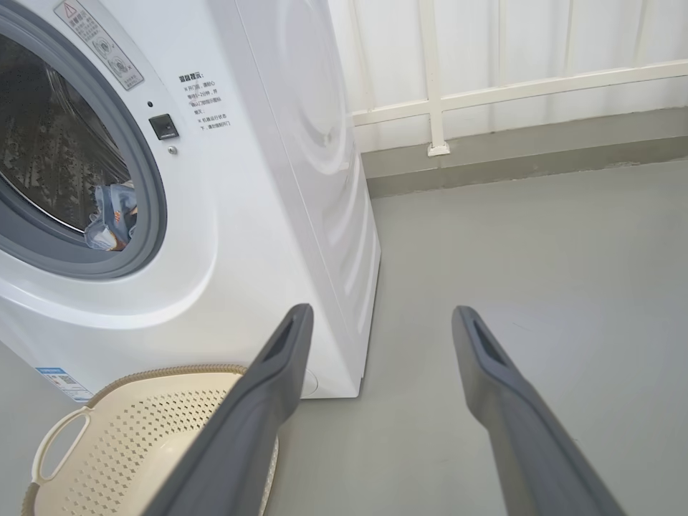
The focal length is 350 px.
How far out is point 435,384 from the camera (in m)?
0.530

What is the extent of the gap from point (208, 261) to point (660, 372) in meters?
0.614

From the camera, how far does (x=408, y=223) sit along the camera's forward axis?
91.4 centimetres

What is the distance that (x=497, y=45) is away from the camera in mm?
866

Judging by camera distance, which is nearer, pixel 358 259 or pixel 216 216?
pixel 216 216

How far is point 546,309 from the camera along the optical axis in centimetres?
58.3

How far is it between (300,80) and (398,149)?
686 mm

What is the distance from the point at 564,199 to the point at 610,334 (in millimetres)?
442

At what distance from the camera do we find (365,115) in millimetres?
946

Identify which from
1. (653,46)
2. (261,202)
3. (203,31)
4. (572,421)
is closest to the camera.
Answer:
(203,31)

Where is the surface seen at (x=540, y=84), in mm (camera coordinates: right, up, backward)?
(521, 462, -885)

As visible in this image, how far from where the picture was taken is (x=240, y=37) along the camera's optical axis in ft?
0.988

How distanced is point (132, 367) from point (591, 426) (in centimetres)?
66.9

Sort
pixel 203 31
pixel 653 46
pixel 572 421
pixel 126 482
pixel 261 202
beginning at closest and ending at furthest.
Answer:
pixel 203 31 < pixel 261 202 < pixel 572 421 < pixel 126 482 < pixel 653 46

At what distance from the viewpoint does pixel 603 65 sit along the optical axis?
0.871m

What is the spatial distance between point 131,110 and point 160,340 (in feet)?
1.058

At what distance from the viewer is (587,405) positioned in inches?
17.34

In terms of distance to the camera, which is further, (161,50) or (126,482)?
(126,482)

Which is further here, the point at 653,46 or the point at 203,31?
the point at 653,46

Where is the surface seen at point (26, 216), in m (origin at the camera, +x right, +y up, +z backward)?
(-0.445, 0.059, -0.510)

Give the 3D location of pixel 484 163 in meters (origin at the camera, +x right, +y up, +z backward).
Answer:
(0.384, 0.258, -0.930)

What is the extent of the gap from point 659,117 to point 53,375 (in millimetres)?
1560

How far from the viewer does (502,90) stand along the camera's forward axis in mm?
898
